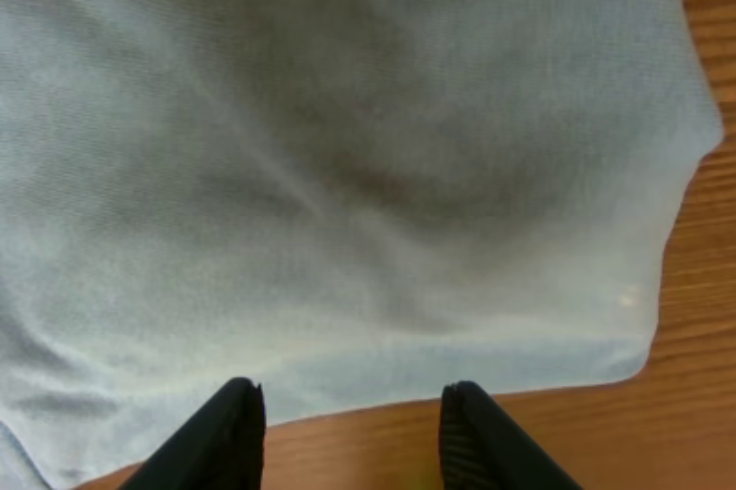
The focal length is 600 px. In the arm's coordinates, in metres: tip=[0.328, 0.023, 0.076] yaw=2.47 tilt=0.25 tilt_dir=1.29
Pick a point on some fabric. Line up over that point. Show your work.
Fabric: at (291, 156)
Where the gripper would land: (323, 157)
Gap right in the image: about -0.008 m
Gap up in the image: about 0.000 m
Image right, in the arm's axes = (cos(yaw), sin(yaw)) = (cos(2.47), sin(2.47)) = (-0.783, 0.622)
Image up, in the arm's axes = (-sin(yaw), cos(yaw)) = (-0.622, -0.783)
Move = gap right * image right + gap up * image up = -0.008 * (-0.783, 0.622) + 0.000 * (-0.622, -0.783) = (0.006, -0.005) m
Goal = tip + move = (0.328, 0.023) + (0.006, -0.005) = (0.334, 0.018) m
Distance to move = sqrt(0.006^2 + (-0.005)^2) = 0.008 m
Lined up already (within 0.02 m)? 0.008 < 0.02, so yes
